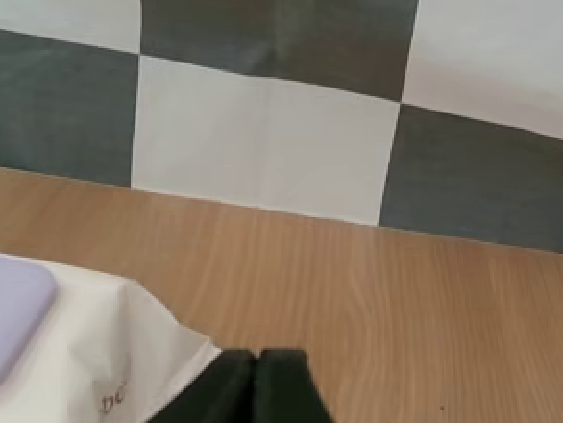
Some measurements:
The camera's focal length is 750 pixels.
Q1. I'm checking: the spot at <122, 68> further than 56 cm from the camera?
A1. no

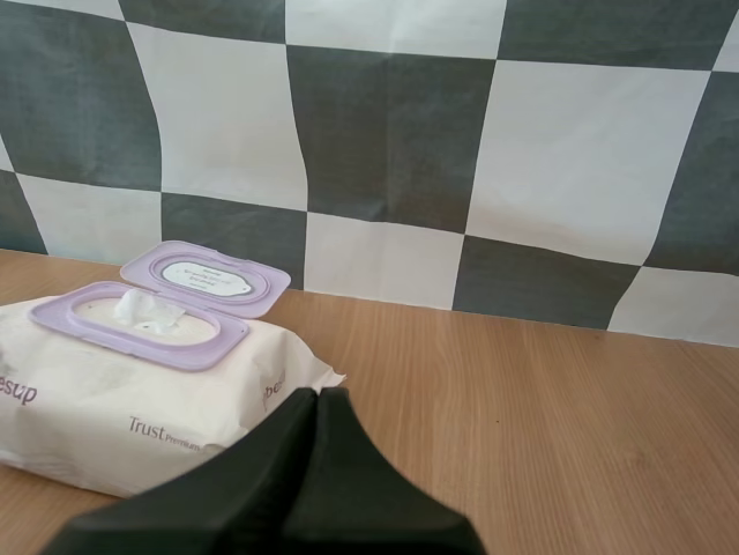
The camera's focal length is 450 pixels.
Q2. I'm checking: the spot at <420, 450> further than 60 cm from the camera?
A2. no

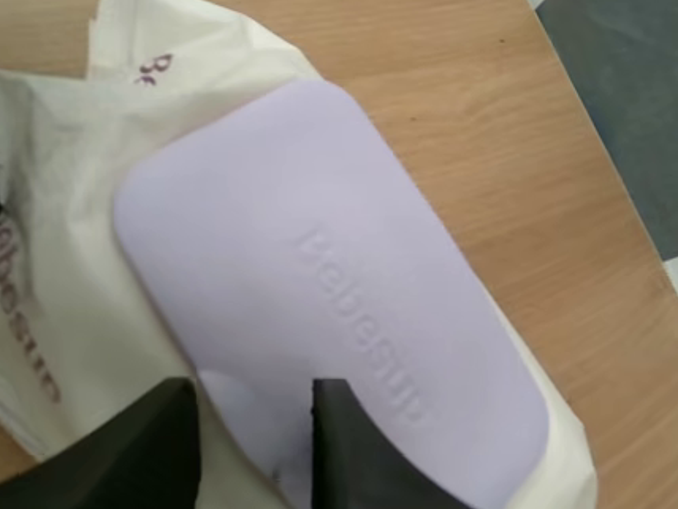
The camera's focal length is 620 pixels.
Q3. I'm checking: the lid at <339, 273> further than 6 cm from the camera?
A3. yes

